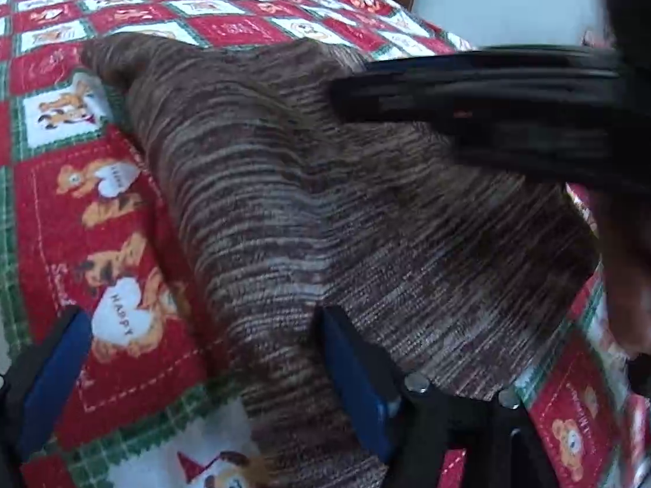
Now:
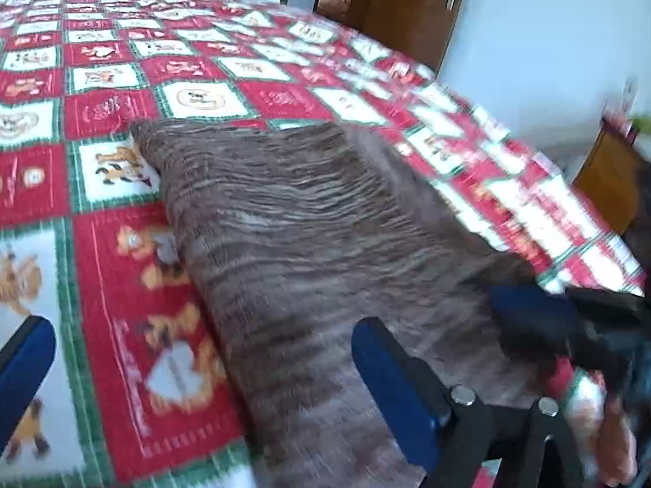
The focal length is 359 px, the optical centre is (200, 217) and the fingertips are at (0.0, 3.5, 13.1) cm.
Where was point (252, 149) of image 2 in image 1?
[221, 68]
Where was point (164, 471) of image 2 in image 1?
[112, 432]
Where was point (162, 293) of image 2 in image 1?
[104, 228]
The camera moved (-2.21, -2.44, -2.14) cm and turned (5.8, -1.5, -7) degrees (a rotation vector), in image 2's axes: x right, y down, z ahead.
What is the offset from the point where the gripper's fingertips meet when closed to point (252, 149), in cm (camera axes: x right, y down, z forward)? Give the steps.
In image 1: (221, 68)
Lens distortion: too large to triangulate
Depth by eye: about 25.9 cm
Right of the camera = (x - centre x) * depth / focal length = (252 - 200) * 25.9 / 359 = 3.8 cm
Down from the camera = (y - centre y) * depth / focal length = (149 - 217) * 25.9 / 359 = -4.9 cm
Offset = (right, down, depth) - fingertips = (3.8, -4.9, 25.9) - (0.0, 3.5, 13.1) = (3.8, -8.4, 12.8) cm
Would closing now pinch that exact spot? no
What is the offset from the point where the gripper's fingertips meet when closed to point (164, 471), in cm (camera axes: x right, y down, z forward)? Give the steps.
In image 1: (112, 432)
Lens distortion: too large to triangulate
Depth by eye: about 11.7 cm
Right of the camera: about -1.4 cm
Down from the camera: about 10.2 cm
Offset = (right, down, depth) - fingertips = (-1.4, 10.2, 11.7) - (0.0, 3.5, 13.1) = (-1.4, 6.7, -1.4) cm
Would closing now pinch that exact spot? no
